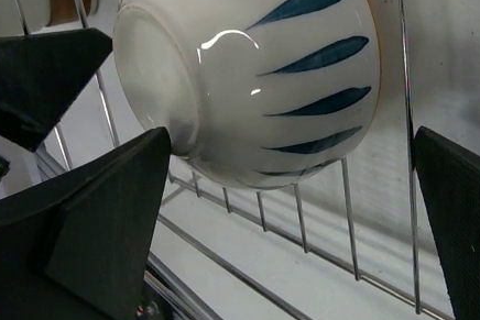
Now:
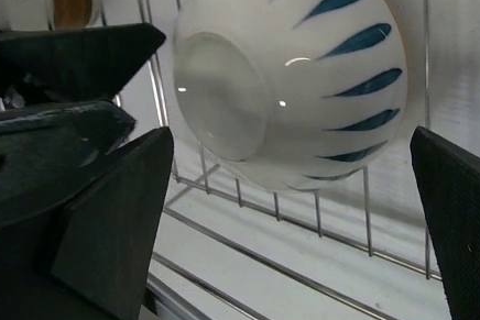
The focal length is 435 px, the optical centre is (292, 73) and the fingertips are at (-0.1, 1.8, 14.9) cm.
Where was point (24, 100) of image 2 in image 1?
out of view
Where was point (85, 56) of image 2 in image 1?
[29, 65]
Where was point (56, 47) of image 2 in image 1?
out of view
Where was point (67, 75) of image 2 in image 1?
[14, 85]
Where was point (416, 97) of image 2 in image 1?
[395, 95]
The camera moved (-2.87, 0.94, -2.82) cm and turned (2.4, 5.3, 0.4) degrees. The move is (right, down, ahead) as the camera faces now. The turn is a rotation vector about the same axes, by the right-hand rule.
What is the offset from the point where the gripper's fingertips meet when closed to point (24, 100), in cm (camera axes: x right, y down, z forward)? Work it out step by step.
In image 1: out of view, so can't triangulate
Depth by eye ≈ 21.0 cm
Right of the camera ≈ -13.1 cm
Down from the camera ≈ 1.3 cm
From the fingertips = (right, down, depth) - fingertips = (-13.1, 1.3, 21.0) - (-0.1, 1.8, 14.9) = (-13.0, -0.5, 6.1) cm
Would closing now pinch that exact spot? no
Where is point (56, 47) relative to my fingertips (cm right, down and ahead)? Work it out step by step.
In image 1: out of view, so can't triangulate
Depth by eye ≈ 20.2 cm
Right of the camera = (x - centre x) × depth / focal length = (56 - 292) × 20.2 / 435 = -11.0 cm
Down from the camera = (y - centre y) × depth / focal length = (47 - 73) × 20.2 / 435 = -1.2 cm
From the fingertips = (right, down, depth) - fingertips = (-11.0, -1.2, 20.2) - (-0.1, 1.8, 14.9) = (-10.9, -3.0, 5.3) cm
Would closing now pinch that exact spot? no
